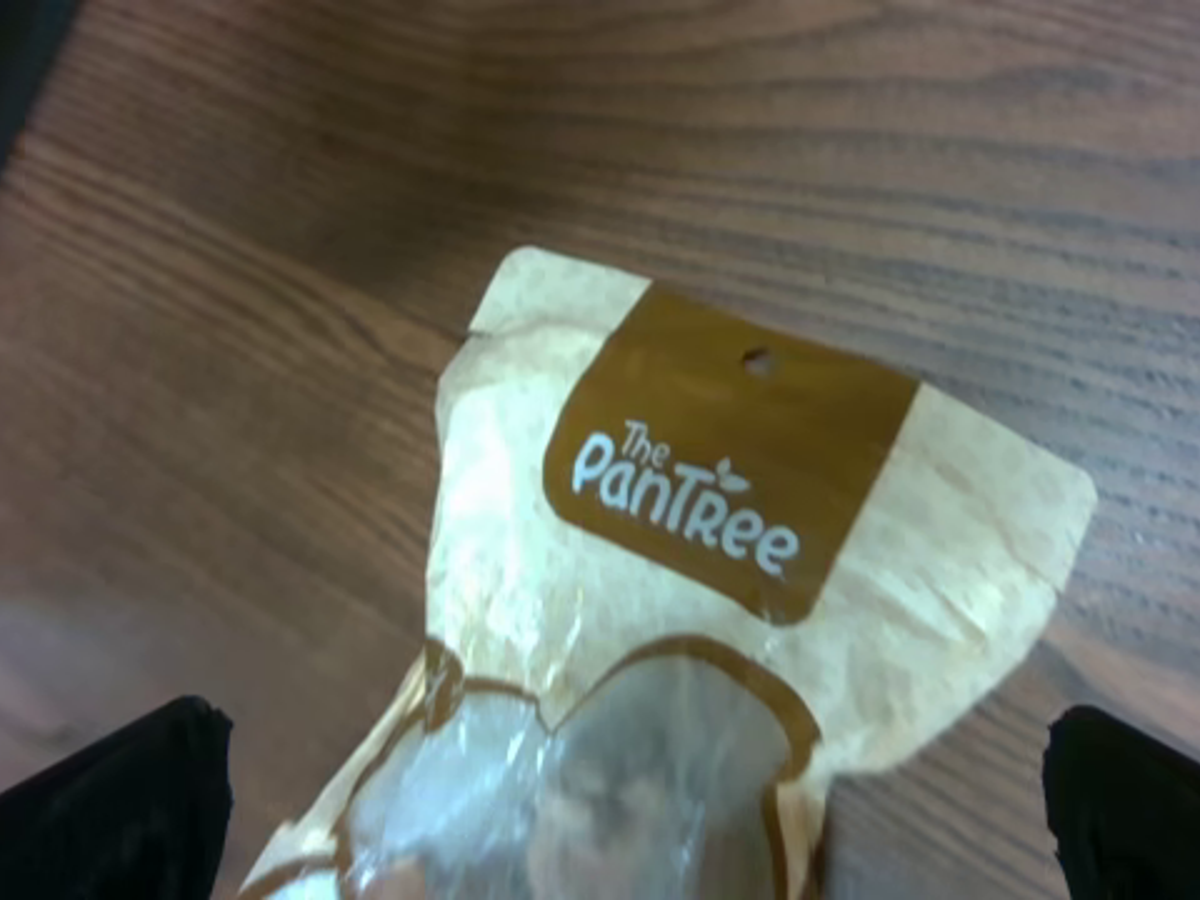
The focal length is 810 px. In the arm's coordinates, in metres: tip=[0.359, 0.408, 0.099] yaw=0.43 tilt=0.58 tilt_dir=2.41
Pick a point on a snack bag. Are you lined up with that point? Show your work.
Snack bag: at (751, 561)
Where the gripper would land: (750, 652)
Offset right in the picture: about 0.001 m
Offset up in the picture: about 0.018 m
Picture right, in the arm's axes = (cos(yaw), sin(yaw)) = (cos(0.43), sin(0.43)) = (0.909, 0.417)
Picture up, in the arm's axes = (-sin(yaw), cos(yaw)) = (-0.417, 0.909)
Move = offset right * picture right + offset up * picture up = 0.001 * (0.909, 0.417) + 0.018 * (-0.417, 0.909) = (-0.007, 0.017) m
New position = tip + move = (0.359, 0.408) + (-0.007, 0.017) = (0.352, 0.425) m
Length of the move = sqrt((-0.007)^2 + 0.017^2) = 0.018 m
Lined up (within 0.02 m)? 0.018 < 0.02, so yes
